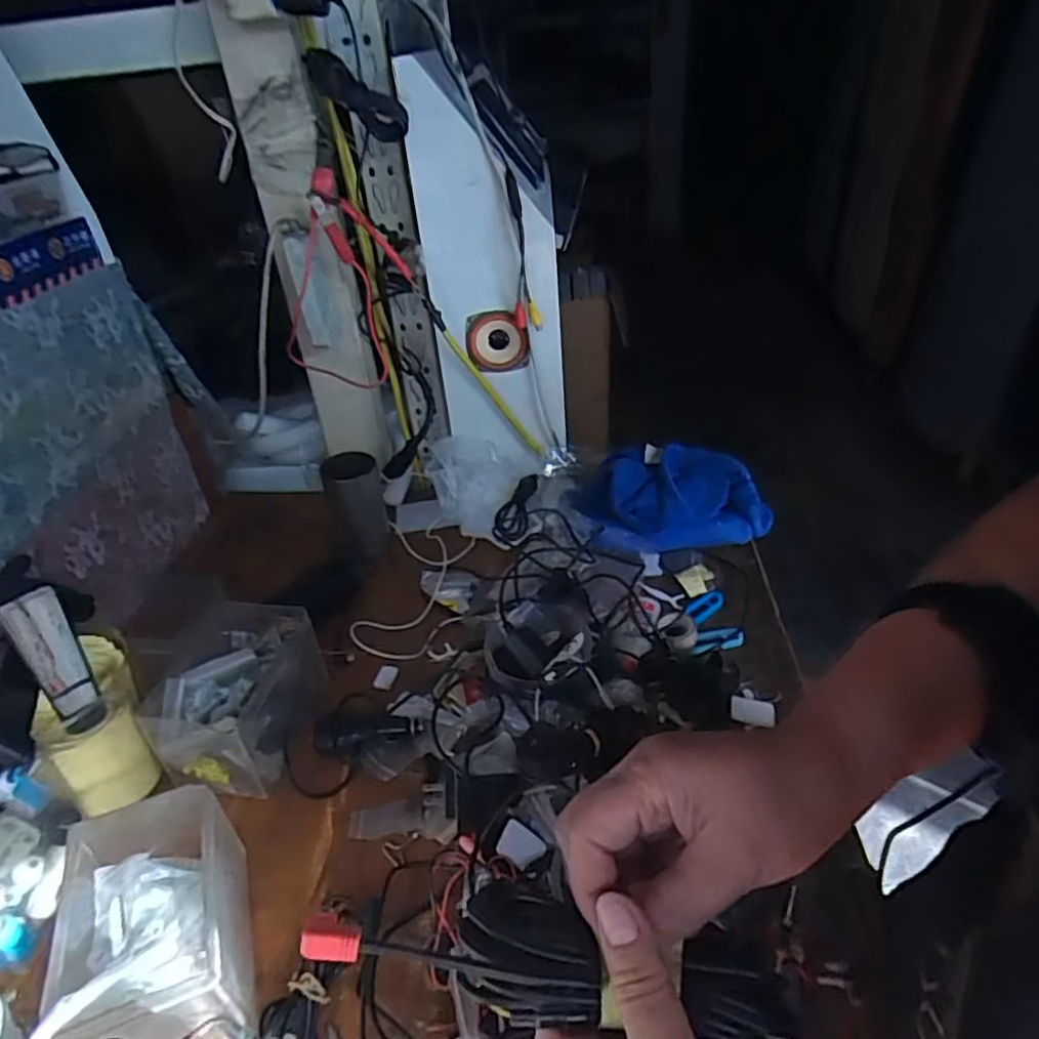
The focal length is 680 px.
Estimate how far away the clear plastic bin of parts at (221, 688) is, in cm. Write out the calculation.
Endpoints: (232, 602), (232, 795)
Real span ≈ 17.1 cm
Span in the image = 795 - 602 = 193 px
Distance = focal length × real span / span in the image = 680 × 17.1 / 193 = 60.2 cm
